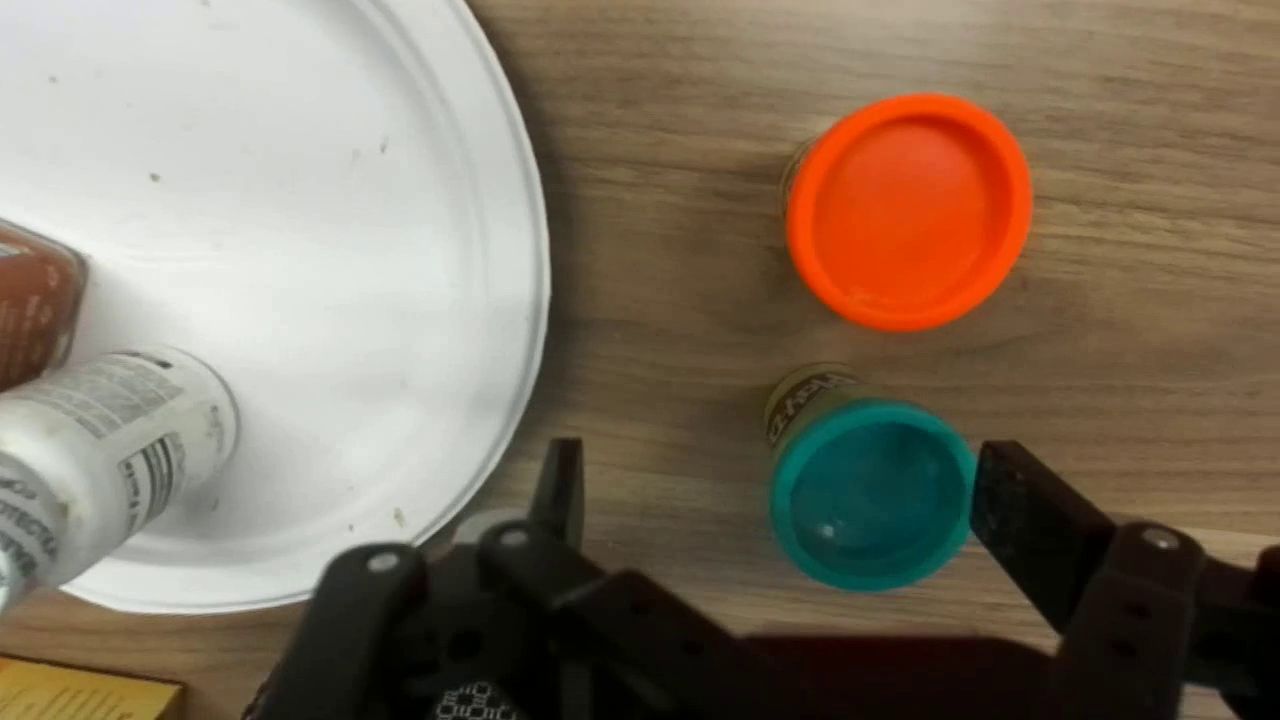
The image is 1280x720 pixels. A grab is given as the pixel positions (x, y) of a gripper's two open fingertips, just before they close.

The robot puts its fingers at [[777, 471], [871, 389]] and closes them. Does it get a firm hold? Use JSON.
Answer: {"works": false, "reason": "too_narrow"}

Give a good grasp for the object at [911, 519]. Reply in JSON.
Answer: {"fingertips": [[727, 509], [958, 380]]}

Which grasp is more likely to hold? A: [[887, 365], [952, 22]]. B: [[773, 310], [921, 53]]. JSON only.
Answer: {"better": "B", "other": "blocked"}

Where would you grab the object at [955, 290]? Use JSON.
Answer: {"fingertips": [[799, 327], [951, 66]]}

